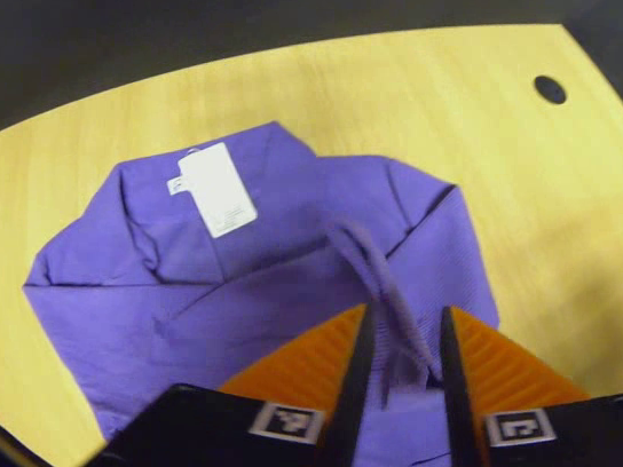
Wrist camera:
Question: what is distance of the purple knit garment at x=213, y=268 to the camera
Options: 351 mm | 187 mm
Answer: 351 mm

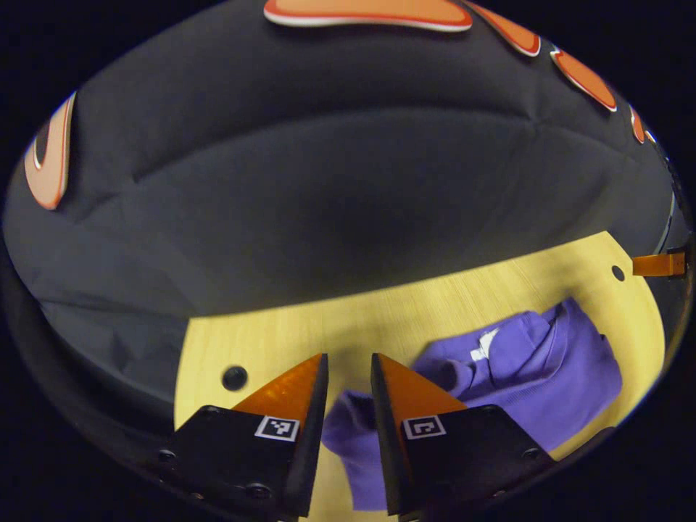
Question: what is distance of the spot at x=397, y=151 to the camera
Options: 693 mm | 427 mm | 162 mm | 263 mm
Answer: 162 mm

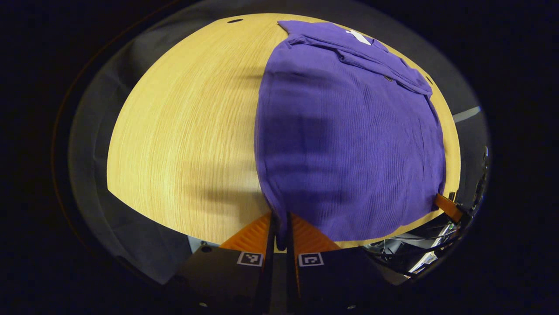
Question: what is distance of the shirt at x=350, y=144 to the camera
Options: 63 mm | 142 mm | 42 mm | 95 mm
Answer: 142 mm

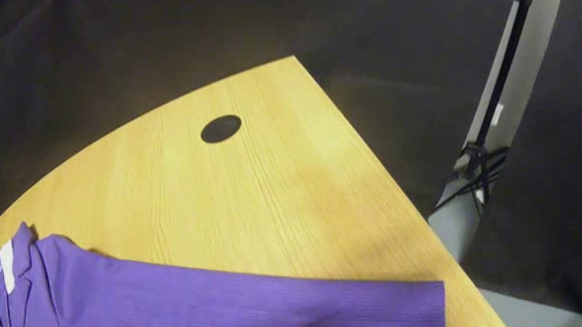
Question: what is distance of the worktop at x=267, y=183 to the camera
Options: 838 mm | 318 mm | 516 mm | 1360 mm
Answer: 318 mm

